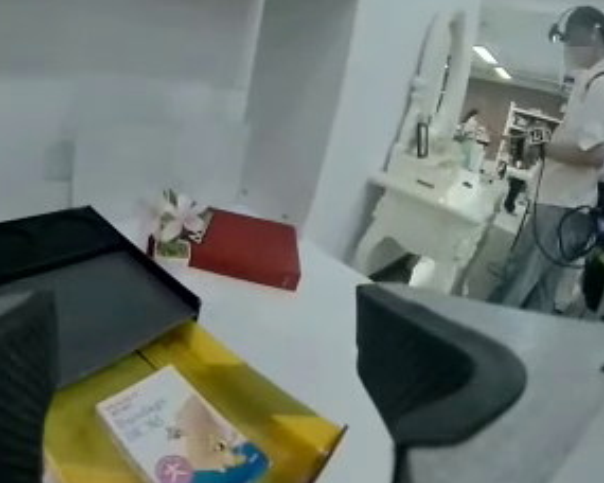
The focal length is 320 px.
Input: Give the 3D distance separating the surface at (397, 174) and the red box at (246, 251). (Unit: centimeters) No need to be exact.
Output: About 104 cm.
Input: Give the 3D distance separating the open yellow container at (278, 428) and the surface at (123, 365). (Unit: centimeters) No need to be exact.
Output: About 17 cm.
Input: Give the 3D distance separating the surface at (60, 159) and the surface at (454, 227). (Unit: centimeters) No need to be exact.
Output: About 123 cm.
Input: Give the 3D distance separating the surface at (331, 206) and the surface at (359, 96). (Unit: centimeters) No need to be exact.
Output: About 40 cm.
Input: Which has the larger distance to the camera, the red box at (246, 251) or the open yellow container at (278, 428)?
Output: The red box.
Input: From this vantage point, how far off is the surface at (359, 96) (centimeters)? No need to be exact.
Output: About 101 cm.
